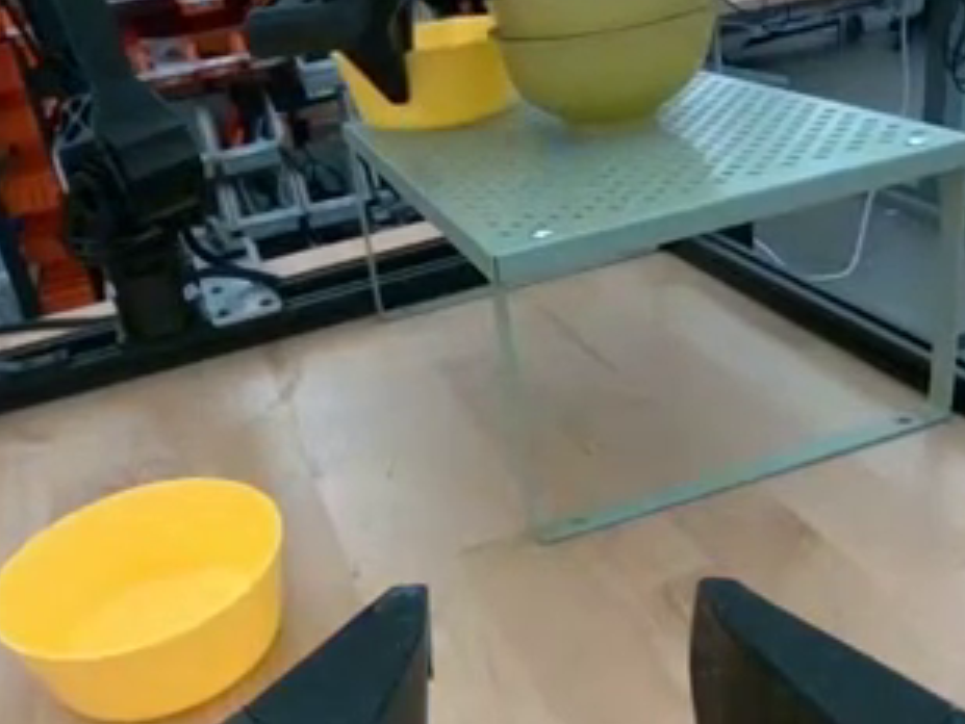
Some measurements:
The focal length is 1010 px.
Query: Looking at the yellow bowl located at 132,610, how wide is it, in metres? Round it. Answer in JSON.
Result: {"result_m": 0.11}
